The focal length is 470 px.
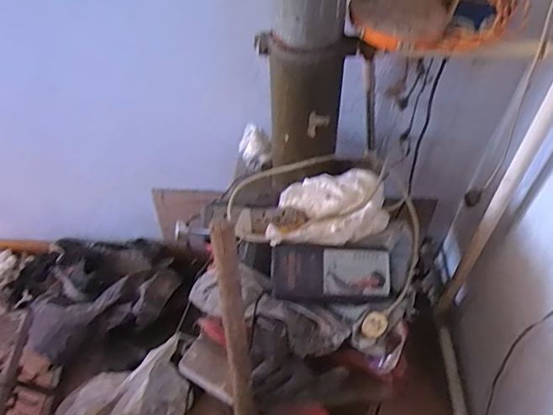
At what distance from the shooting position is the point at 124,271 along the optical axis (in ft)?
4.978

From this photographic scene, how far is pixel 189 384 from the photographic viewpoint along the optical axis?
135.9 cm

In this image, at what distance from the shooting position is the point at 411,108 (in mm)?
1106

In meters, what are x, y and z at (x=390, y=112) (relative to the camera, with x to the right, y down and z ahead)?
(0.275, -0.228, 1.144)

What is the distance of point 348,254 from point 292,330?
0.566 ft

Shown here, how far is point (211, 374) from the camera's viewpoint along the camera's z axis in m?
0.896

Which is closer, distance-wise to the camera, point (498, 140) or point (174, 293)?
point (498, 140)

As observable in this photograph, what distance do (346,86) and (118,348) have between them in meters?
0.991

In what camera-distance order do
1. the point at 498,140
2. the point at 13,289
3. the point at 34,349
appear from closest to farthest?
1. the point at 498,140
2. the point at 34,349
3. the point at 13,289

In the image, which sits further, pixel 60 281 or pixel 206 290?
pixel 60 281

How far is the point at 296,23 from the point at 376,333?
53.7 cm

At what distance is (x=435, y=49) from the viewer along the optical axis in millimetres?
788

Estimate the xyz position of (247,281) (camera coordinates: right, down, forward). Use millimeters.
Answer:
(-55, 142, 905)

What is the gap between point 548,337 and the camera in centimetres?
92.5

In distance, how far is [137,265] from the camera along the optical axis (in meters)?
1.543

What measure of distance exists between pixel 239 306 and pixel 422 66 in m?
0.658

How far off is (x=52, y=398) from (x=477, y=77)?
1.458 metres

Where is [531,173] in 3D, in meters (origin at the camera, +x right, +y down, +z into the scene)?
(0.522, -0.070, 0.971)

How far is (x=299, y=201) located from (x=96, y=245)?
0.901 m

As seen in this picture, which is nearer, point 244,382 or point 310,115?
point 244,382

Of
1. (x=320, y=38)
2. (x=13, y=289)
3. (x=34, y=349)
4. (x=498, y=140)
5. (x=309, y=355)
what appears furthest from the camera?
(x=13, y=289)

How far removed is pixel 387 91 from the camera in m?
1.076

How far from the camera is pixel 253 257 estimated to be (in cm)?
92.0
